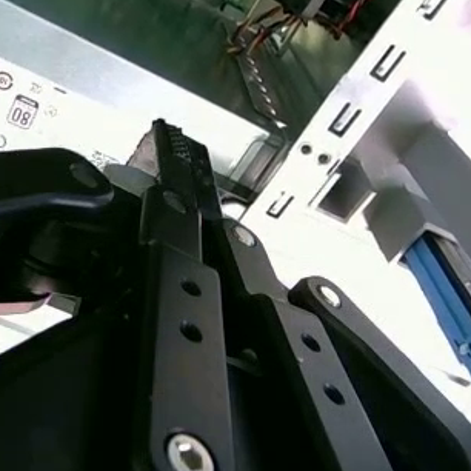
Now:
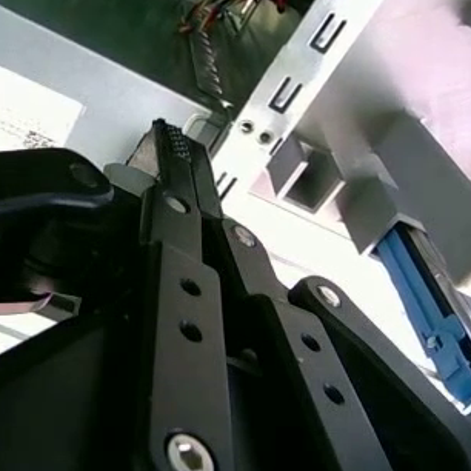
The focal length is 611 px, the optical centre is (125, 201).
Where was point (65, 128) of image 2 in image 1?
[128, 148]
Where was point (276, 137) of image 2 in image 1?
[334, 159]
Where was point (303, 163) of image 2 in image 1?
[336, 175]
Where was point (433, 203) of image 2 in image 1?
[465, 215]
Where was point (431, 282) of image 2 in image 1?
[462, 290]
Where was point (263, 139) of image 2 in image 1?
[322, 160]
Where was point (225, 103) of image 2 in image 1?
[280, 124]
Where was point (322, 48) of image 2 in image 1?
[381, 77]
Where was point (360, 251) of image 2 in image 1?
[389, 259]
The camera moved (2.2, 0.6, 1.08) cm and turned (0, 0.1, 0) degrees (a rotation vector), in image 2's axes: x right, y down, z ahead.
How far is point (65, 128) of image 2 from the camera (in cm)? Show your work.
In image 1: (128, 148)
Lens distortion: small
Without the rotation = (128, 148) rotated by (0, -0.1, 0) degrees = (127, 148)
Shift in x = 127 - 65 = 62 px
Pixels from centre = 127 - 125 = 2 px
Depth = (focal length · move right - pixels from centre · move ahead) / shift = (611 · 2.2 - 2 · 1.08) / 62 = (1344.2 - 2.16) / 62 = 1342.04 / 62 = 21.6 cm
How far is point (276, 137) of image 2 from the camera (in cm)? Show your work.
In image 1: (334, 159)
Lens distortion: small
Without the rotation = (334, 159) rotated by (0, -0.1, 0) degrees = (333, 159)
Shift in x = 333 - 276 = 57 px
Pixels from centre = 333 - 125 = 208 px
Depth = (focal length · move right - pixels from centre · move ahead) / shift = (611 · 2.2 - 208 · 1.08) / 57 = (1344.2 - 224.64) / 57 = 1119.56 / 57 = 19.6 cm
